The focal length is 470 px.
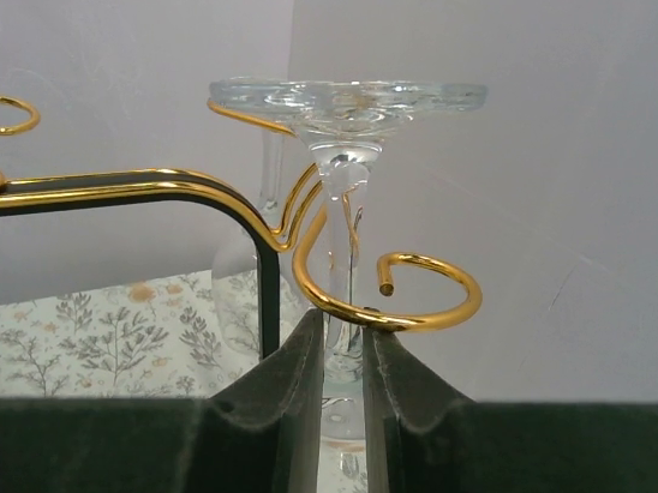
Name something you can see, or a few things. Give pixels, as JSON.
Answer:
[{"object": "wine glass", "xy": [348, 97]}]

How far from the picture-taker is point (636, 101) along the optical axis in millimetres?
256

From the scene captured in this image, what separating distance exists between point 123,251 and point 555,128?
512mm

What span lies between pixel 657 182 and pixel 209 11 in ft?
1.499

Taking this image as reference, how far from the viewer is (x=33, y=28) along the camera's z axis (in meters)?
0.452

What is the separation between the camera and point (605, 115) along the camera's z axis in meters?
0.272

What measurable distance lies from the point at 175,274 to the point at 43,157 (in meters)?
0.215

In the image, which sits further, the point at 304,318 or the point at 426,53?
the point at 426,53

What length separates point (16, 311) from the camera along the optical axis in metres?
0.521

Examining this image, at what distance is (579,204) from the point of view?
0.959 feet

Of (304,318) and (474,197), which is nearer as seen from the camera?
(304,318)

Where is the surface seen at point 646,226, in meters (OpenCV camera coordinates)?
(0.181, -0.012, 0.259)

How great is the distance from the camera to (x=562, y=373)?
31.7 centimetres

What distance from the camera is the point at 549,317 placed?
321 millimetres

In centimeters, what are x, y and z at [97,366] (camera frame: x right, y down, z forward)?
(-22.7, 11.8, 46.8)

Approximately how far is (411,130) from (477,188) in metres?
0.090

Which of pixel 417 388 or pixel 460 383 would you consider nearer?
pixel 417 388

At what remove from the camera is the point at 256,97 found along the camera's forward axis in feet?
0.436
